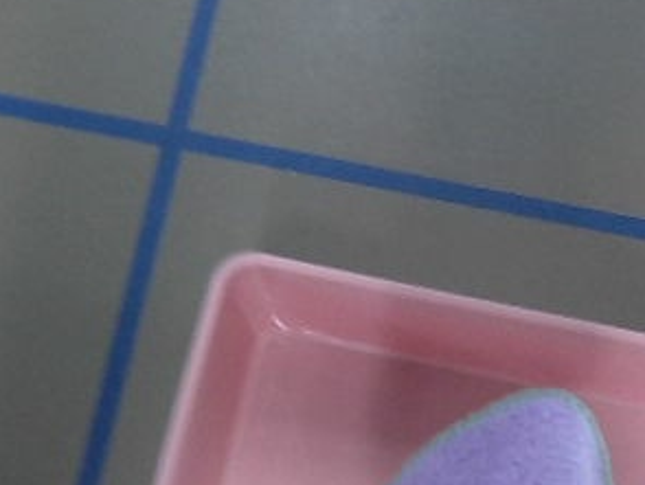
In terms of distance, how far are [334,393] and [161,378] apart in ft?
0.254

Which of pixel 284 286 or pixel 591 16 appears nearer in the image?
pixel 284 286

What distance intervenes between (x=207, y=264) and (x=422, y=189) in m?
0.105

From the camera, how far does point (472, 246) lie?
0.471 m

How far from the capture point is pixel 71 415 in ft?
1.485

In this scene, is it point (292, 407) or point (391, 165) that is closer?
point (292, 407)

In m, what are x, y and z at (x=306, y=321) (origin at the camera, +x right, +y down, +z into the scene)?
(-0.007, 0.034, 0.437)

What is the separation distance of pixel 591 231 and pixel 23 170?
0.264 m

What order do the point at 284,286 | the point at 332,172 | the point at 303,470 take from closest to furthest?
1. the point at 284,286
2. the point at 303,470
3. the point at 332,172

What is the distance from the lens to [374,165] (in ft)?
1.578

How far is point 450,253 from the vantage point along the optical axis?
0.470 meters

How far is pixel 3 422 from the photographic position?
0.453 meters

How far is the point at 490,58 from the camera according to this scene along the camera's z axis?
0.494 meters

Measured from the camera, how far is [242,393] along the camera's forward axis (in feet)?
1.455

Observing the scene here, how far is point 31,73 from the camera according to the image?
0.494 meters

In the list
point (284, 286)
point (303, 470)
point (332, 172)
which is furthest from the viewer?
point (332, 172)

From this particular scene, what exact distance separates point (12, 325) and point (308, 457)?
0.145m

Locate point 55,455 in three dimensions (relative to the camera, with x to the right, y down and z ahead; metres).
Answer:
(-0.117, 0.094, 0.448)

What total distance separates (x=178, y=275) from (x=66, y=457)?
0.094m

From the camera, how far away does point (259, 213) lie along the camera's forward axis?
0.475 metres

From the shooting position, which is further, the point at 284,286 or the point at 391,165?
the point at 391,165

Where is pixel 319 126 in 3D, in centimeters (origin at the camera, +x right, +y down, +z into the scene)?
(-0.1, -5.4, 48.6)

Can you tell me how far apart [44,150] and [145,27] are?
75 mm
